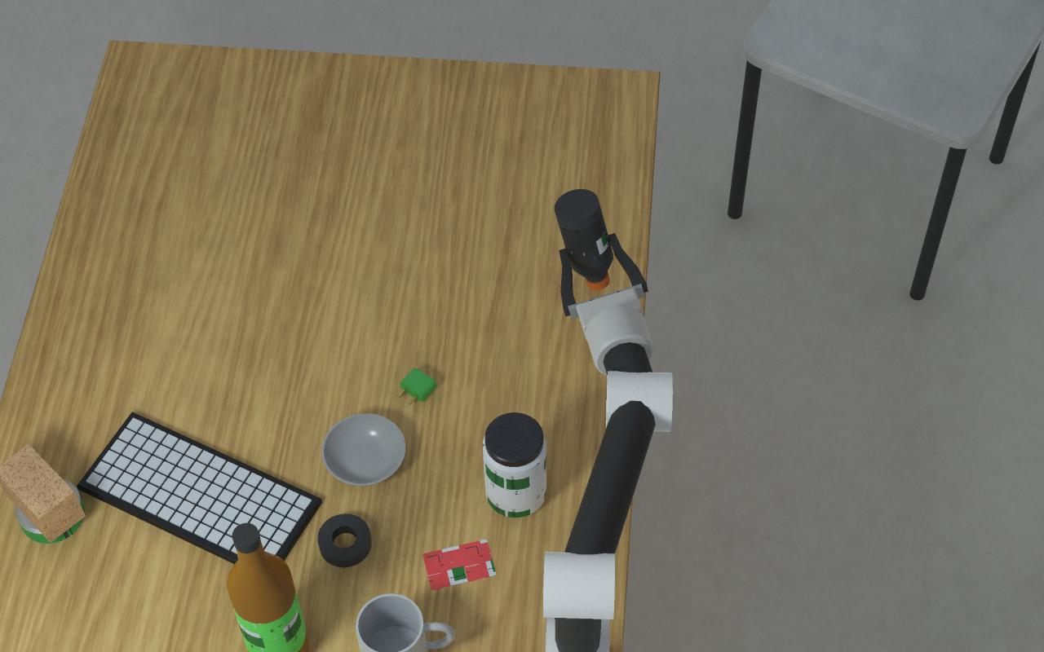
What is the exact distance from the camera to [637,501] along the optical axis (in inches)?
122.87

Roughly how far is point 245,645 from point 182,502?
0.816 feet

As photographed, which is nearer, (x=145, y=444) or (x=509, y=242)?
(x=145, y=444)

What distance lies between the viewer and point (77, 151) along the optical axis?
9.002ft

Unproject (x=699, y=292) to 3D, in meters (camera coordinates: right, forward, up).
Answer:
(0.331, 3.373, 0.063)

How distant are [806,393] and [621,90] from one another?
2.455ft

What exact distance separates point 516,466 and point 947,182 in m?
1.169

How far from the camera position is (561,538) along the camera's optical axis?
7.727 feet

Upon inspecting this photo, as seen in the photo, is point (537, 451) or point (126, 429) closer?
point (537, 451)

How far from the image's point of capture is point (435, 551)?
2346 mm

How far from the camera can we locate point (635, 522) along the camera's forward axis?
121.98 inches

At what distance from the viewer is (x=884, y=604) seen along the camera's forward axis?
3003 mm

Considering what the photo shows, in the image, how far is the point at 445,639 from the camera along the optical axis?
7.333 feet

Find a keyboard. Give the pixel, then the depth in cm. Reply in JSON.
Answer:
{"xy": [196, 491], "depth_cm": 238.4}

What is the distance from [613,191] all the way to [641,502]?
67.0 cm

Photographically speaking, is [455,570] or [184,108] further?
[184,108]

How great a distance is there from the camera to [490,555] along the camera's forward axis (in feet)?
7.682

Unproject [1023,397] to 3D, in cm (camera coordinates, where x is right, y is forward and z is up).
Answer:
(89.6, 323.0, -12.8)
